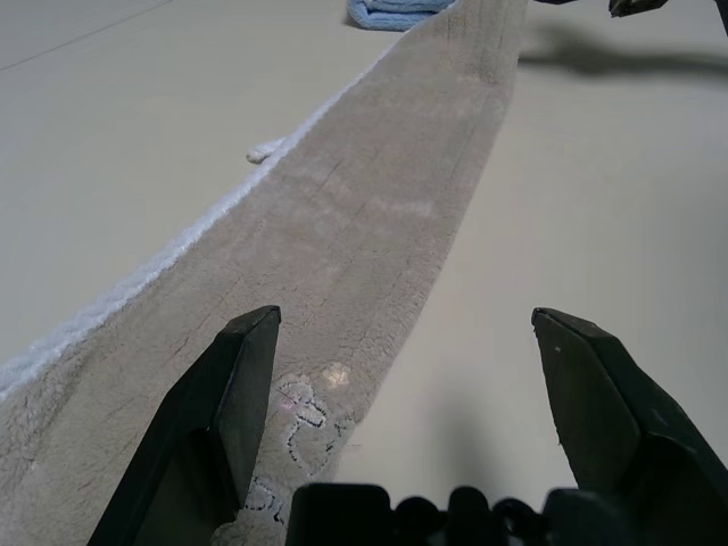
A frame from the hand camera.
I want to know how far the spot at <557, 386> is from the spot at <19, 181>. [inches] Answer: 12.3
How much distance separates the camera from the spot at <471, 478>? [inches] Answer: 6.3
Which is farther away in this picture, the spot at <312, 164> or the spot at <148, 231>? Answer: spot at <312, 164>
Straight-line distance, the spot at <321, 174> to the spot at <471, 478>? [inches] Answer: 7.3
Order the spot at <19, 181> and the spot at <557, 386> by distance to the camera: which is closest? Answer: spot at <557, 386>
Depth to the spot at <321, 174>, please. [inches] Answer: 10.7
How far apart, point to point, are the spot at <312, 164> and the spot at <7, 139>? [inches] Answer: 8.2
